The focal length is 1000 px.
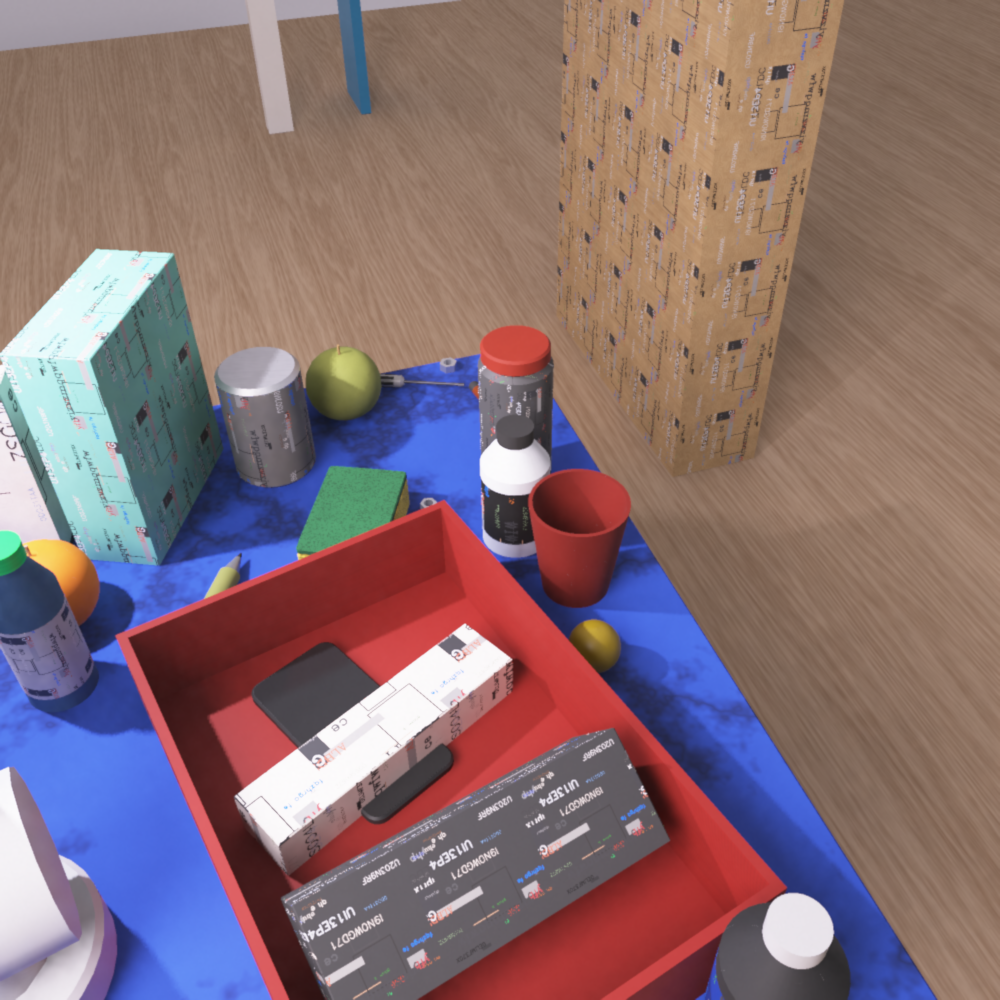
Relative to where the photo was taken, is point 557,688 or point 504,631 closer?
point 557,688

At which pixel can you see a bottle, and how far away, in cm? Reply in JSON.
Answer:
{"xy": [511, 486], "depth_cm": 79.1}

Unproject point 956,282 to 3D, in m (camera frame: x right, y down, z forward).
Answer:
(1.235, -0.589, 2.696)

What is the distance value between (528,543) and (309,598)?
19.0 centimetres

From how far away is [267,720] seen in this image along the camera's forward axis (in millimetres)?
718

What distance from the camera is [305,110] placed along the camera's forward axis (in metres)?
3.724

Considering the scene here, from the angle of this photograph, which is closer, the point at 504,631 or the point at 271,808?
the point at 271,808

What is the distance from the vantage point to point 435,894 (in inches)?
21.05

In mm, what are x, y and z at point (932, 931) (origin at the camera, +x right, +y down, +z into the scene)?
(595, 594, 1371)

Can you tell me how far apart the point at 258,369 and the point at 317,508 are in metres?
0.136

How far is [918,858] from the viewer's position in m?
1.451

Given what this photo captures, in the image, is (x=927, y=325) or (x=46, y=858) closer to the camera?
(x=46, y=858)

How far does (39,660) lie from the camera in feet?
2.274

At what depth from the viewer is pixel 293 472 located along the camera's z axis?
0.909m

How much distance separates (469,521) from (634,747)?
30.4 centimetres

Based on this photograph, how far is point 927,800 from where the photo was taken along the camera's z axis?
152.2 centimetres

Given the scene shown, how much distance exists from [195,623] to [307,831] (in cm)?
17.8

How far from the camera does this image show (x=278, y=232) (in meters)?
2.979
